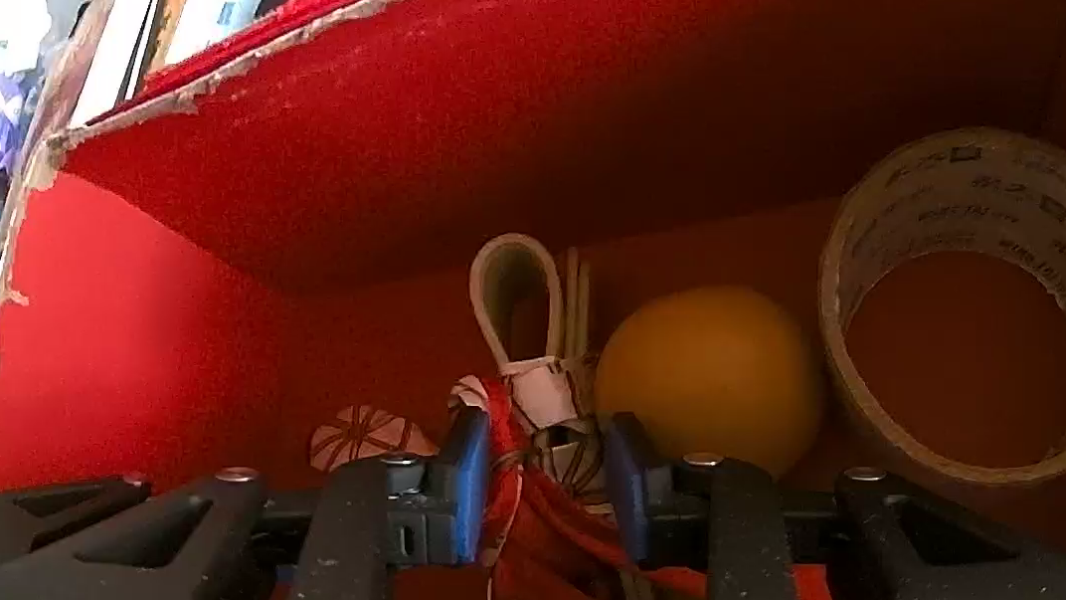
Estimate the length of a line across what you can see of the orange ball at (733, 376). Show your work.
Real size ≈ 5.6 cm
Endpoints: (603, 352), (825, 393)
Size in the image = √((825 − 603)² + (393 − 352)²) = 226 px
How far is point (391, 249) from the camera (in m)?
0.26
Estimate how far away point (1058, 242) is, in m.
0.16
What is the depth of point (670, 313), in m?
0.18
